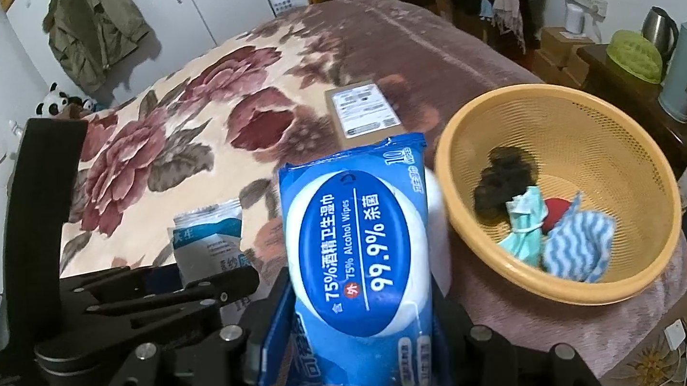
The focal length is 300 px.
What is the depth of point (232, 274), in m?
0.16
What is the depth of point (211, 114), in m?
0.70
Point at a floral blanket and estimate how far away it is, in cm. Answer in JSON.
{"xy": [210, 135], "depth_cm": 63.3}
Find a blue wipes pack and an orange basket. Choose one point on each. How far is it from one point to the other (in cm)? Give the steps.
Blue wipes pack: pixel (354, 209), depth ≈ 10.9 cm
Orange basket: pixel (586, 146), depth ≈ 29.2 cm
Gap across the image ≈ 31.9 cm
Depth gap = 29.2 - 10.9 = 18.3 cm
Straight-line distance = sqrt(gap across the image^2 + depth gap^2) = sqrt(31.9^2 + 18.3^2) = 36.8 cm
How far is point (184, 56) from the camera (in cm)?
142.4
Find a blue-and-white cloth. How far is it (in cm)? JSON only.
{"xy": [578, 246], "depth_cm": 21.8}
